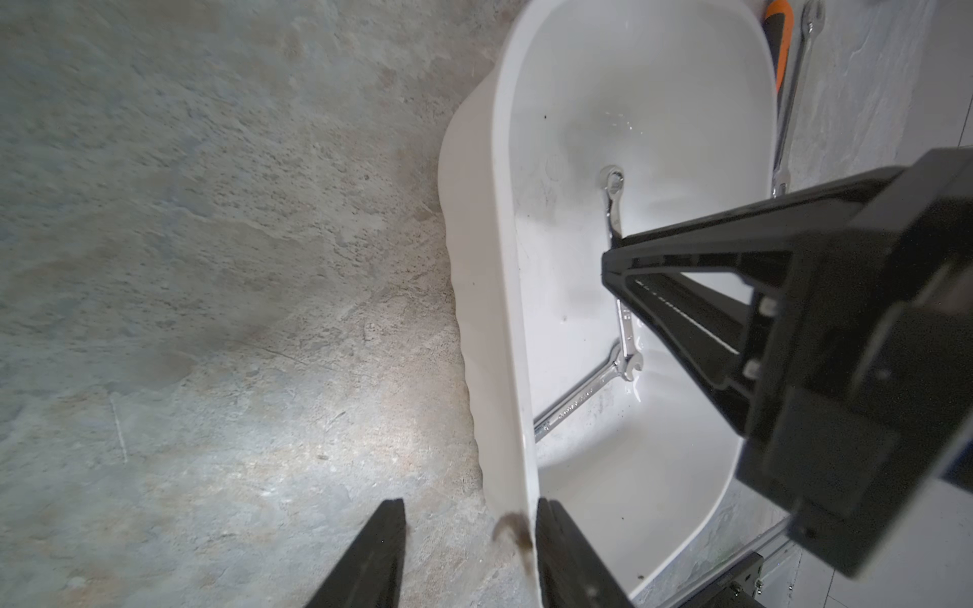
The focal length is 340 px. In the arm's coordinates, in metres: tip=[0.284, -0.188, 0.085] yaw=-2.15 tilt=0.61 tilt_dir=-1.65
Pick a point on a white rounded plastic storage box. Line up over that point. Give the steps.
White rounded plastic storage box: at (636, 85)
Going straight down, the gripper lands at: (393, 399)
Offset right in the image ≈ 0.118 m
Offset up in the image ≈ 0.138 m
Image right, in the arm's axes = (cos(yaw), sin(yaw)) = (cos(-2.15), sin(-2.15)) = (-0.547, -0.837)
Image up, in the arm's axes = (-sin(yaw), cos(yaw)) = (0.837, -0.547)
Move = offset right × image right + offset up × image up = 0.118 × (-0.547, -0.837) + 0.138 × (0.837, -0.547) = (0.051, -0.174) m
Target = tip + move = (0.284, -0.188) + (0.051, -0.174) = (0.335, -0.362) m
Length of the move = √(0.051² + (-0.174)²) = 0.181 m
Lined up to begin with (within 0.02 m)? 0.181 ≥ 0.02, so no
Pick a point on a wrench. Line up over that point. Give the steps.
Wrench: at (812, 32)
Going straight down, the gripper lands at: (393, 399)
Offset right in the image ≈ 0.354 m
Offset up in the image ≈ 0.223 m
Image right, in the arm's axes = (cos(yaw), sin(yaw)) = (cos(-2.15), sin(-2.15)) = (-0.547, -0.837)
Image up, in the arm's axes = (-sin(yaw), cos(yaw)) = (0.837, -0.547)
Move = offset right × image right + offset up × image up = 0.354 × (-0.547, -0.837) + 0.223 × (0.837, -0.547) = (-0.007, -0.418) m
Target = tip + move = (0.284, -0.188) + (-0.007, -0.418) = (0.277, -0.606) m
Length of the move = √((-0.007)² + (-0.418)²) = 0.418 m
Lined up to begin with (within 0.02 m)? 0.418 ≥ 0.02, so no
